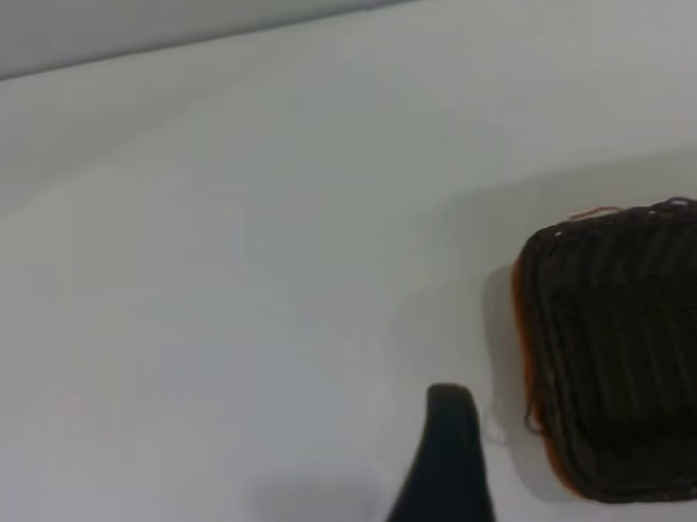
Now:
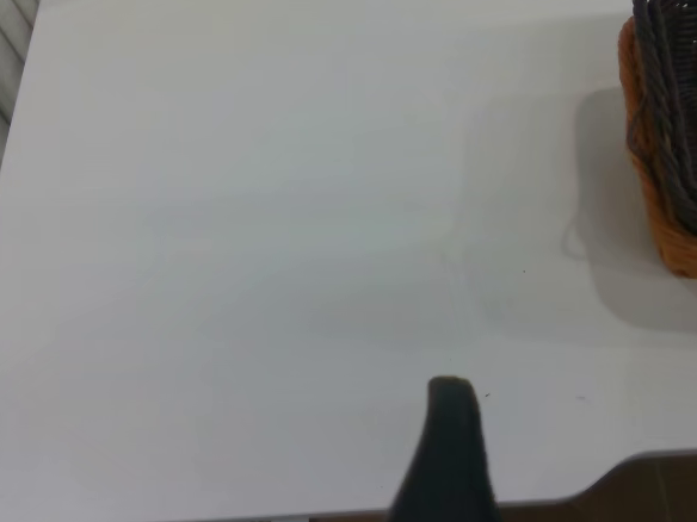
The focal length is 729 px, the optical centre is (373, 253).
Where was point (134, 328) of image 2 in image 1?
out of view
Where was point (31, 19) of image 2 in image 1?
out of view
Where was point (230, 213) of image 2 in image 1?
[192, 446]
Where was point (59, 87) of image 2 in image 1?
[6, 329]
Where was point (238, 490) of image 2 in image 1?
out of view
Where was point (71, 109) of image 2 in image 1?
[23, 352]
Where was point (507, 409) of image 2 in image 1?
out of view
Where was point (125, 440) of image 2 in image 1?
out of view
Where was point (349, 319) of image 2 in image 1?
out of view
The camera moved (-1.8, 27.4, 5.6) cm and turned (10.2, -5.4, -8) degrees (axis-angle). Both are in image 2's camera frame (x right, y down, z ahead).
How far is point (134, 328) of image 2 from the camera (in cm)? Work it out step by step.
Match in image 1: out of view, so can't triangulate
Depth by eye ≈ 48.5 cm
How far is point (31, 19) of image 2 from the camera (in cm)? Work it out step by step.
Match in image 1: out of view, so can't triangulate
Depth by eye ≈ 68.4 cm
